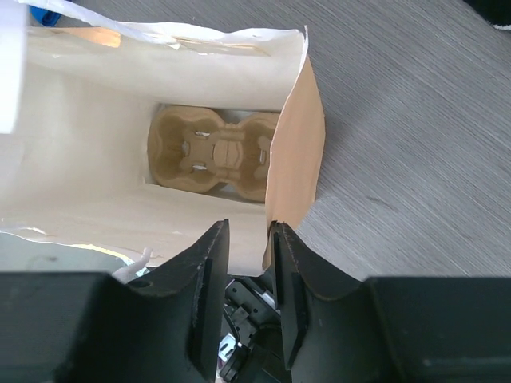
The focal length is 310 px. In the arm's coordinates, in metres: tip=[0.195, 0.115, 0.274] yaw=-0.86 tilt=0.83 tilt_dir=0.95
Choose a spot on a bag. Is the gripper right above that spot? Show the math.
Bag: at (77, 181)
Spot straight below the gripper: (304, 190)
Gap right in the picture ≈ -0.194 m
Gap up in the picture ≈ 0.014 m
Picture right, in the arm's axes = (cos(yaw), sin(yaw)) = (cos(-0.86), sin(-0.86)) = (0.652, -0.758)
Picture up, in the arm's axes = (-sin(yaw), cos(yaw)) = (0.758, 0.652)
Move = gap right * picture right + gap up * picture up = -0.194 * (0.652, -0.758) + 0.014 * (0.758, 0.652) = (-0.116, 0.156) m
Goal = tip + move = (0.195, 0.115) + (-0.116, 0.156) = (0.079, 0.271) m
Distance to move = sqrt((-0.116)^2 + 0.156^2) = 0.194 m
Lined up (within 0.02 m)? 0.194 >= 0.02, so no
